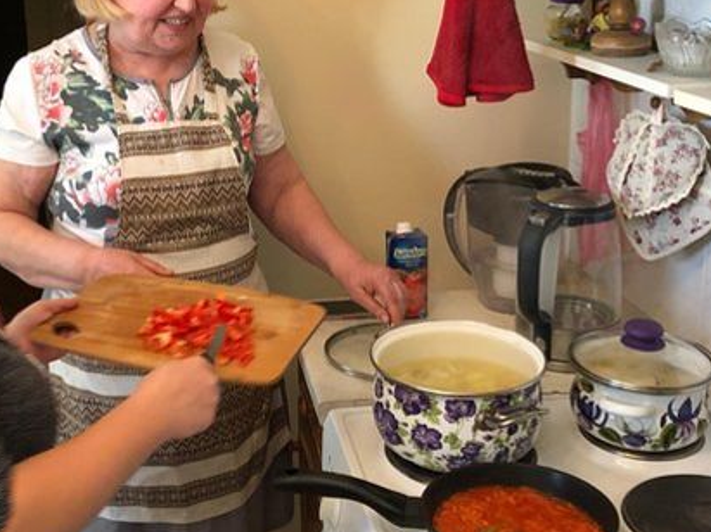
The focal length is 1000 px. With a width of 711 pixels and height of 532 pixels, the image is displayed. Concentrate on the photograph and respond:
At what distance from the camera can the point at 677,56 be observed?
130 cm

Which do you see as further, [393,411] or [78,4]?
[78,4]

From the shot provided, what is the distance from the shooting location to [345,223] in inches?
74.5

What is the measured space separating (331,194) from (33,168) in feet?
1.97

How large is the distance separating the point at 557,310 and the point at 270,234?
1.76 ft

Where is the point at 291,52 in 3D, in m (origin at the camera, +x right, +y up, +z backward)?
(-0.11, 0.38, -1.77)

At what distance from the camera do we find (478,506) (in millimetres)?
1093

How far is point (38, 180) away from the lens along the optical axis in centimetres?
147

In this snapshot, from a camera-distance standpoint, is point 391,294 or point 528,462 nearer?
point 528,462

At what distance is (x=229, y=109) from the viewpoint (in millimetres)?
1530

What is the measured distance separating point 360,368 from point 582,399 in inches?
14.1

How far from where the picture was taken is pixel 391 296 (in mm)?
1584

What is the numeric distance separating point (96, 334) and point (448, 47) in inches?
26.5

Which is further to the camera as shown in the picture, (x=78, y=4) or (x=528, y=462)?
(x=78, y=4)

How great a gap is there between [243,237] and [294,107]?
342 mm

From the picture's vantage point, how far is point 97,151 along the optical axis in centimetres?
144

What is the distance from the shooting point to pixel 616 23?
5.09ft

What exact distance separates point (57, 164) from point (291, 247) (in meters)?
0.42

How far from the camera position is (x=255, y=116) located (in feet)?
5.16

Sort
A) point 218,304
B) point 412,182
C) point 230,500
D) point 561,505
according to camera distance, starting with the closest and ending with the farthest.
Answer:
1. point 561,505
2. point 218,304
3. point 230,500
4. point 412,182

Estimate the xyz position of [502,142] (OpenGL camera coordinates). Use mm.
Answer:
(275, 234, -1919)

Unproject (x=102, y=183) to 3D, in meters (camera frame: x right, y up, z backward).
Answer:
(-0.37, 0.12, -1.44)

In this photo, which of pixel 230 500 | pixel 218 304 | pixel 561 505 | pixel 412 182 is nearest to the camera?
pixel 561 505
